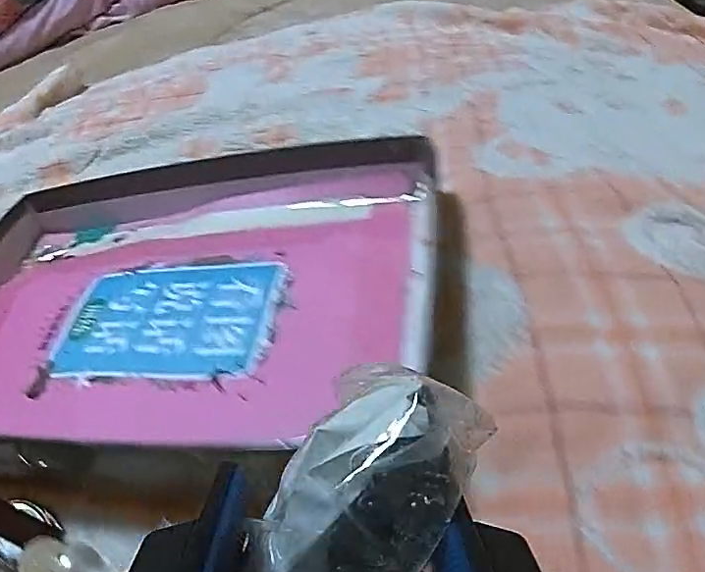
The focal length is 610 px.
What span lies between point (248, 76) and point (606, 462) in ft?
1.926

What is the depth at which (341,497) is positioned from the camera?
10.2 cm

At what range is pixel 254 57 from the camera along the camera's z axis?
711mm

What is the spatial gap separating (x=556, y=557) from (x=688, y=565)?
4.6 cm

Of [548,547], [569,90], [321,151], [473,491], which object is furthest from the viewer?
[569,90]

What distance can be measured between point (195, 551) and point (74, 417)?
0.214 meters

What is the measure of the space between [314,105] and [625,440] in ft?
1.377

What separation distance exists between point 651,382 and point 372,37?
592 mm

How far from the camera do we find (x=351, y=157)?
14.57 inches

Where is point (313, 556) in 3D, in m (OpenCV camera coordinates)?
(-0.007, 0.048, 0.100)

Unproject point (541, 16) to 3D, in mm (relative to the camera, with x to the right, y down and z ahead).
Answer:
(229, -329, 654)

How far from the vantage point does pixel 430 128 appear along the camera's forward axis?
44.8 centimetres

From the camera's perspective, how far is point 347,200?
1.229 ft

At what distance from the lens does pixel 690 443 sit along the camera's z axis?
194mm

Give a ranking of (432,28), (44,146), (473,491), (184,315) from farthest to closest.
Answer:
(432,28) → (44,146) → (184,315) → (473,491)

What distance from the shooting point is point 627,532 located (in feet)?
0.571

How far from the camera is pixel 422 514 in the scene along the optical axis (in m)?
0.102

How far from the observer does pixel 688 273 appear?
0.872 ft

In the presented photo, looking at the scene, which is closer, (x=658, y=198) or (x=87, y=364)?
(x=87, y=364)

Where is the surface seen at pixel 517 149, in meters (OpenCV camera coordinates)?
(0.113, -0.095, 0.397)

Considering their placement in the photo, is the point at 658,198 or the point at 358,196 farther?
the point at 358,196

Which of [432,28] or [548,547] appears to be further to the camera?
[432,28]

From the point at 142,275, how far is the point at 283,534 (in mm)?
272
